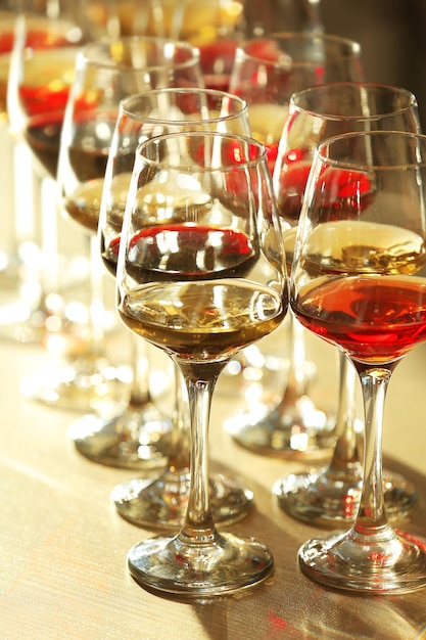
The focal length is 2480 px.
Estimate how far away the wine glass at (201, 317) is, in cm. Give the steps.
Edges: (201, 133), (201, 598)
Real size ~ 22.0 cm
Apparent size = 598 - 133 = 465 px
Distance from the camera = focal length * real size / apparent size = 2480 * 22.0 / 465 = 117.3 cm
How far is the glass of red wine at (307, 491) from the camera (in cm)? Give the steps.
Edges: (357, 82), (288, 514)
Real size ~ 22.8 cm
Apparent size = sqrt((357 - 288)**2 + (514 - 82)**2) = 437 px
Distance from the camera = focal length * real size / apparent size = 2480 * 22.8 / 437 = 129.4 cm
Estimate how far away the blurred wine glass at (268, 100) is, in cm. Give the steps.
Edges: (318, 32), (313, 448)
Real size ~ 23.2 cm
Apparent size = sqrt((318 - 313)**2 + (448 - 32)**2) = 416 px
Distance from the camera = focal length * real size / apparent size = 2480 * 23.2 / 416 = 138.3 cm
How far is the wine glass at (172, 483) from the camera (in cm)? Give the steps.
Edges: (175, 90), (178, 529)
Real size ~ 22.7 cm
Apparent size = sqrt((178 - 175)**2 + (529 - 90)**2) = 439 px
Distance from the camera = focal length * real size / apparent size = 2480 * 22.7 / 439 = 128.2 cm
